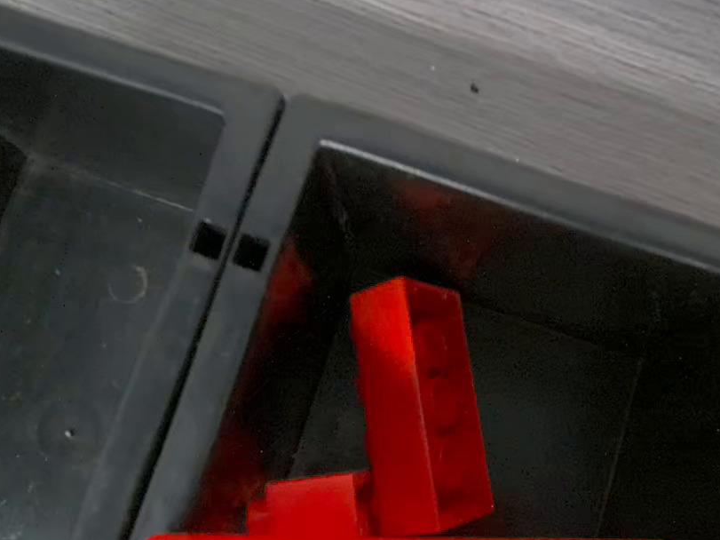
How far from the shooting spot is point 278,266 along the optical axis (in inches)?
4.93

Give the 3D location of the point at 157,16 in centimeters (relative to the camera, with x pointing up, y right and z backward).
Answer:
(8.8, -7.5, -24.9)

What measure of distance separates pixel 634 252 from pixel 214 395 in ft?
0.288

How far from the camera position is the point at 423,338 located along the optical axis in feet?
0.524

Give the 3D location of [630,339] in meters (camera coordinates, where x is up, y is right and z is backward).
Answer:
(-0.020, 0.082, -0.170)

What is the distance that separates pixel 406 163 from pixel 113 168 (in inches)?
4.75

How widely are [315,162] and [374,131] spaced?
0.54 inches

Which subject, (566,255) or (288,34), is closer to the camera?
(566,255)

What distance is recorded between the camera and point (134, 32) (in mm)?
249

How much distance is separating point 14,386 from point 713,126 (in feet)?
0.837

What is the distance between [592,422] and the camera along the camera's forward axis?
0.180 metres

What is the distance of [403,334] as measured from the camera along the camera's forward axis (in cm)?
15.8

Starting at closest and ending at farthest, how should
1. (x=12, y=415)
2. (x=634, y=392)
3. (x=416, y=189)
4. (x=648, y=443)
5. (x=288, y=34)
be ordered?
(x=416, y=189)
(x=648, y=443)
(x=634, y=392)
(x=12, y=415)
(x=288, y=34)

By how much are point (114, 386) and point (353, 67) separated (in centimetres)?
13.5

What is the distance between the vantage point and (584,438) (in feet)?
0.586

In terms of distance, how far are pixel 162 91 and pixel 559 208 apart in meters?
0.089

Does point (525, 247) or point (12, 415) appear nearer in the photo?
point (525, 247)

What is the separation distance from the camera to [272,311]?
0.129m

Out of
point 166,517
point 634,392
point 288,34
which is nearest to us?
point 166,517

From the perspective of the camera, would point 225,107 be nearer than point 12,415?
Yes

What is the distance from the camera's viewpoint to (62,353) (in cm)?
20.8

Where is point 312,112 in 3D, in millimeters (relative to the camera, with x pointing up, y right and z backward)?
(30, -9, -132)

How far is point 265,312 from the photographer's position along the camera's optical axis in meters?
0.124
